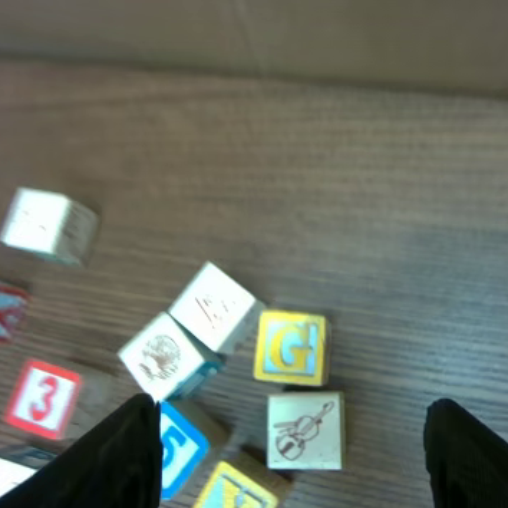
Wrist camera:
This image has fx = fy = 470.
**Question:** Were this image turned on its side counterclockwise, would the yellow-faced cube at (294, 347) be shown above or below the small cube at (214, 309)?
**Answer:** Above

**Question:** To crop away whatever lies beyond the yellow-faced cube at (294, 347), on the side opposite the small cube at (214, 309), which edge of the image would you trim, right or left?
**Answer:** Right

